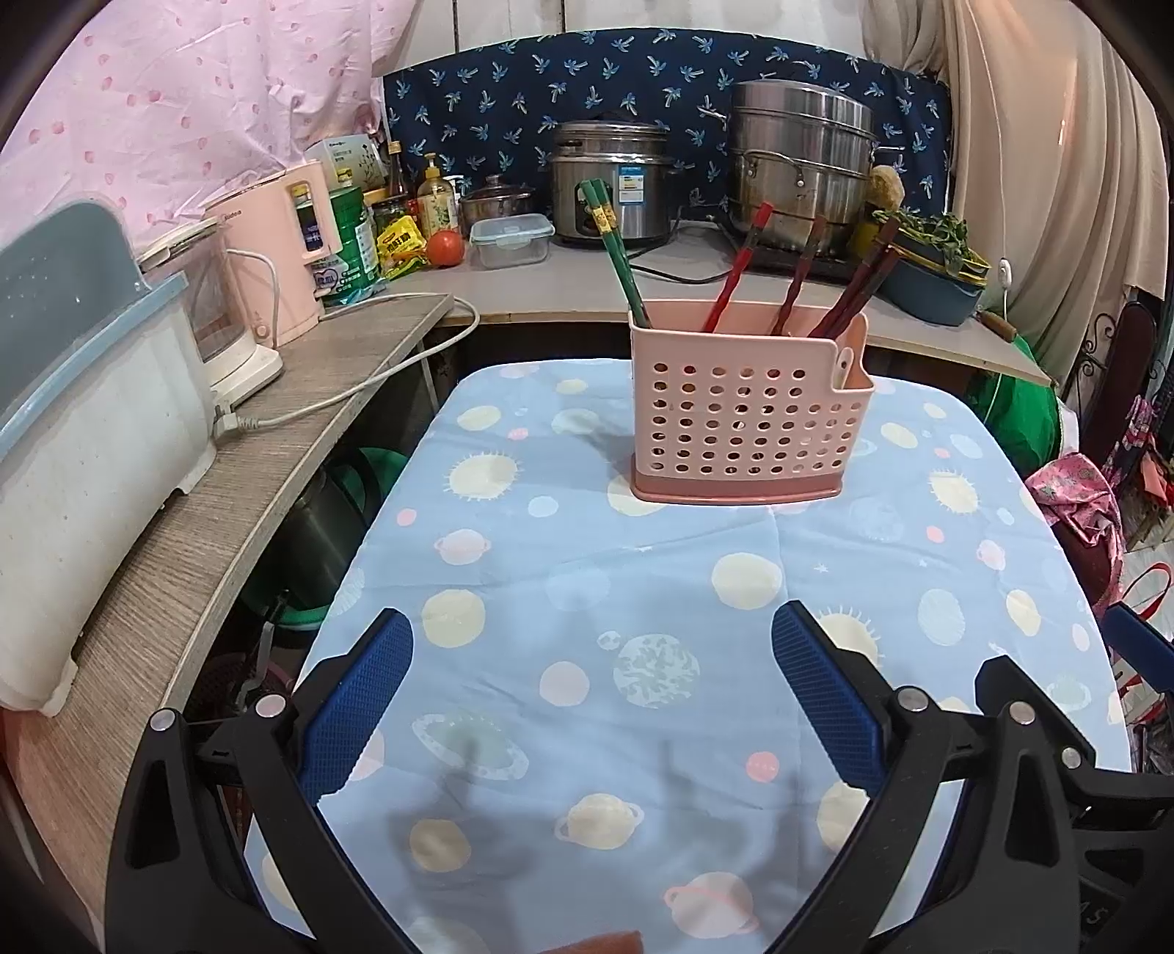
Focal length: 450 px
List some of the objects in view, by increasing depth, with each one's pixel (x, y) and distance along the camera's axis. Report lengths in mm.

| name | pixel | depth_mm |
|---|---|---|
| red chopsticks | [888, 232] | 200 |
| red chopsticks | [890, 257] | 208 |
| green chopsticks | [594, 191] | 258 |
| pink plastic basket | [742, 413] | 298 |
| pink electric kettle | [259, 218] | 400 |
| stainless steel steamer pot | [806, 150] | 530 |
| blue plastic basin | [926, 295] | 560 |
| silver rice cooker | [629, 158] | 666 |
| clear plastic food container | [506, 241] | 693 |
| red tomato | [445, 248] | 747 |
| yellow seasoning packet | [402, 238] | 783 |

